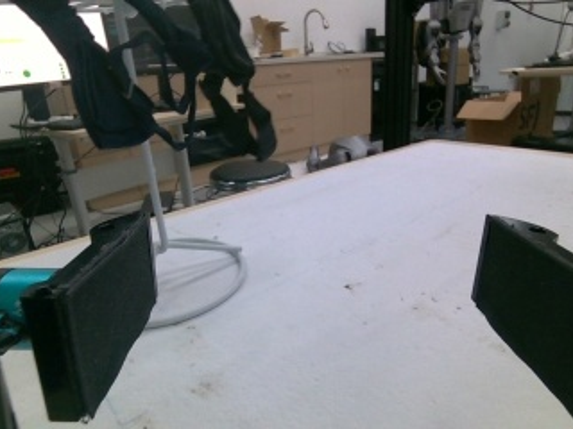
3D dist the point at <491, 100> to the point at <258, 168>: 1.4 meters
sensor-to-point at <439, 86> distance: 3.6 meters
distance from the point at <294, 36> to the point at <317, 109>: 0.7 meters
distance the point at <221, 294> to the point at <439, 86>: 3.8 meters
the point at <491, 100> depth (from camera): 2.1 meters
